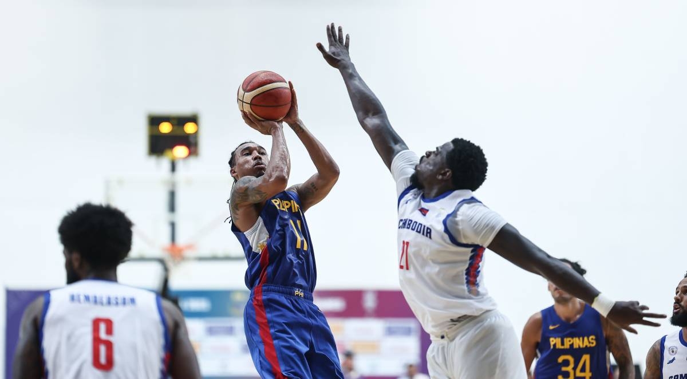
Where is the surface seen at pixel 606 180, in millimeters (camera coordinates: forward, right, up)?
(28286, 4417, 149)

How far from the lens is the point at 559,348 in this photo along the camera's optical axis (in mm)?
13091

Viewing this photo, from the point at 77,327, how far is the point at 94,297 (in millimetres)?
159

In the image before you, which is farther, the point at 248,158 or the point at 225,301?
the point at 225,301

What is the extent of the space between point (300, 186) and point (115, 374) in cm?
435

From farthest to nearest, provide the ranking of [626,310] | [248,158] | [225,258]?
[225,258]
[248,158]
[626,310]

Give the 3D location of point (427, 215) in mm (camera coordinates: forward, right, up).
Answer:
(9228, 459, -143)

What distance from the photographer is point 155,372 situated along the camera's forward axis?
6.78 meters

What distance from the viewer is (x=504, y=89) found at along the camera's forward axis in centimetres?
2905

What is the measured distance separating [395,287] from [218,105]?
462cm

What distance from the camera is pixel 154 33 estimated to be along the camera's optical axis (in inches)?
1201

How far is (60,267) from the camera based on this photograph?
29278mm

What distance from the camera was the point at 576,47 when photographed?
28767 mm

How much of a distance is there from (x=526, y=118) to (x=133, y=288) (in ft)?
73.1

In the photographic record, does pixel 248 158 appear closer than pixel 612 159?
Yes

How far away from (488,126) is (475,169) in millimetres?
19566

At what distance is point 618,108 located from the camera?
1117 inches

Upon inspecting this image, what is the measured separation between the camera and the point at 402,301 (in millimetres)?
28256

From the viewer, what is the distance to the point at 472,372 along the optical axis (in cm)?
887

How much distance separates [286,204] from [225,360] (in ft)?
60.3

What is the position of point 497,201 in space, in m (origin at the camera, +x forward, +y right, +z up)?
(28.48, 2.61, -0.21)

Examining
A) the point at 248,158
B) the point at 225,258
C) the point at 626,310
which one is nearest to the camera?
the point at 626,310
